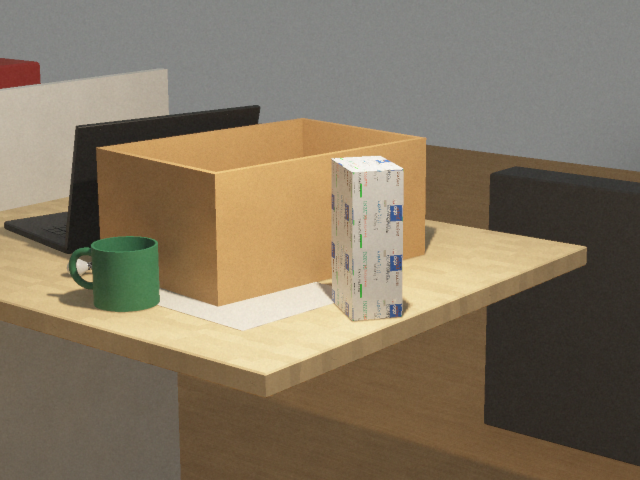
- farther object (the box seen at [367, 237] | point [352, 373]): point [352, 373]
- range the box seen at [367, 237] to the mug seen at [121, 273]: 0.31 meters
- how much farther point [340, 137] is than the mug seen at [121, 273]: 0.36 meters
- straight-line distance point [352, 373] to point [271, 439]: 0.50 meters
- range to point [256, 146]: 2.03 meters
- point [334, 143] distance from viewpoint: 2.04 meters
